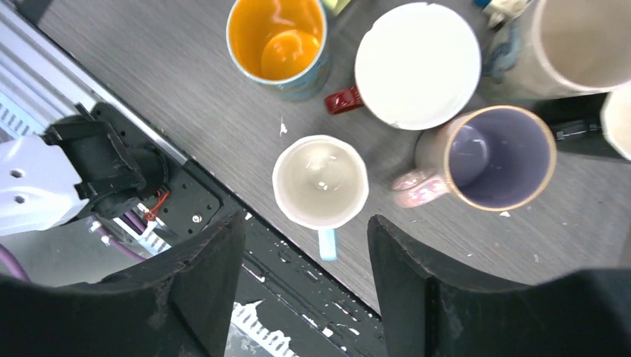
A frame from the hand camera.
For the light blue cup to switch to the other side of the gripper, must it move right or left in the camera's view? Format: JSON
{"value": "right"}
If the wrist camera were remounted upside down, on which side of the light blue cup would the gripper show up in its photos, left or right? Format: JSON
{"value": "left"}
